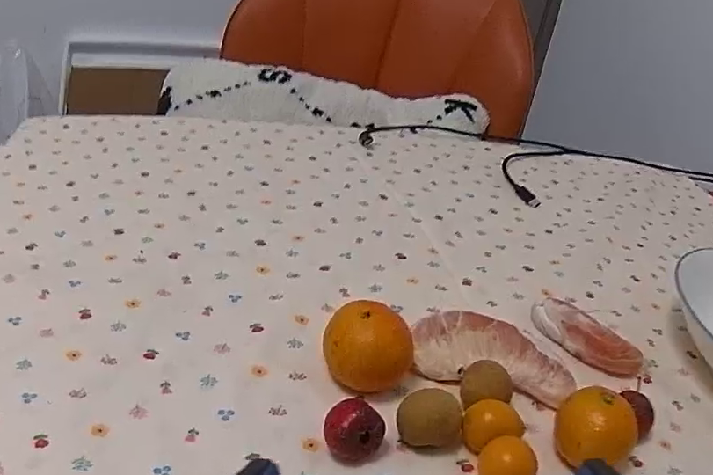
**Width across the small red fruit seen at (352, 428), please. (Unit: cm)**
Maybe 2.5cm.

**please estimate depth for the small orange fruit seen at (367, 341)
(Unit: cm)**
Roughly 28.5cm from the viewpoint.

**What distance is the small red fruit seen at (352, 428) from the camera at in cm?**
25.4cm, roughly.

